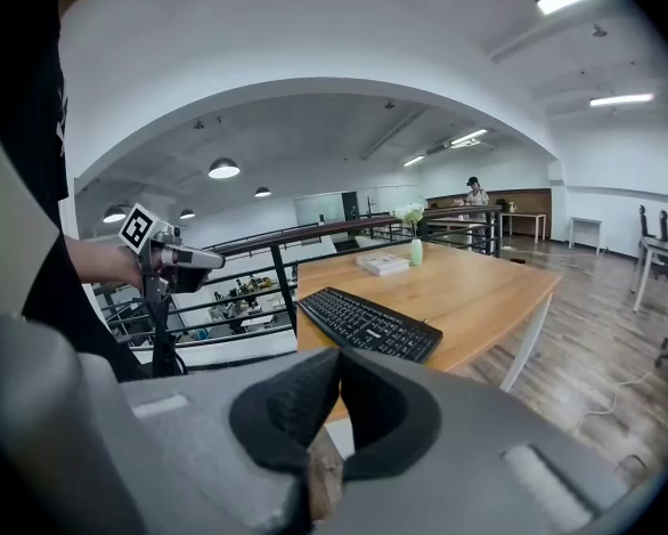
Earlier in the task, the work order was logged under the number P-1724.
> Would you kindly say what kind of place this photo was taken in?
An open, office-like room with a railing.
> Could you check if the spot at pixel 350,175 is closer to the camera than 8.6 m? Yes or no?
Yes.
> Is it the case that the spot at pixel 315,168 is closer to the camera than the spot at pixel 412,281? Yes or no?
No.
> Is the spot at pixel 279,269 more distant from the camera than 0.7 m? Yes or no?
Yes.
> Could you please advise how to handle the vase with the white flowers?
Grip it gently and keep it upright.
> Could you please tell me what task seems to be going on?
Someone seems to be using hand-held grippers to work with items on a desk.
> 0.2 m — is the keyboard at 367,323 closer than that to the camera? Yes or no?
No.
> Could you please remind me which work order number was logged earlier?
The work order number logged earlier was P-1724.
